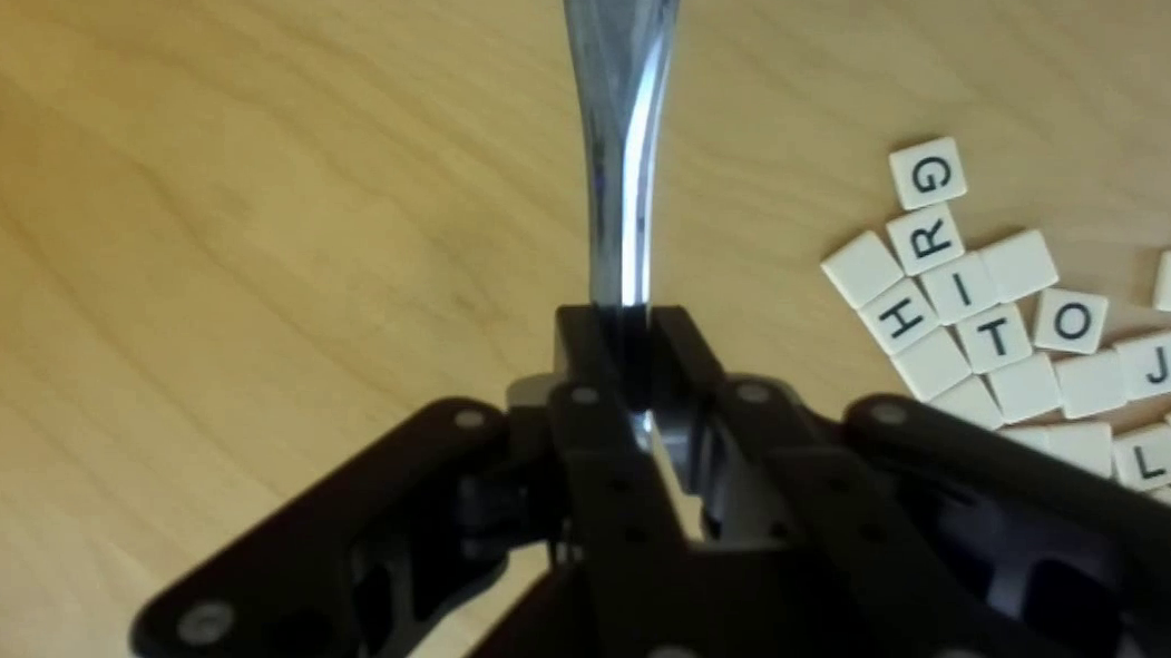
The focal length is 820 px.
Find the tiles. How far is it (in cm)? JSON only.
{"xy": [993, 342], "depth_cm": 25.9}
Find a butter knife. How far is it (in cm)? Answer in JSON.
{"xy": [623, 62], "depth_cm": 15.7}
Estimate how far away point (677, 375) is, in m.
0.145
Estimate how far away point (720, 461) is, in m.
0.128
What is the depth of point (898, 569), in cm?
8.2
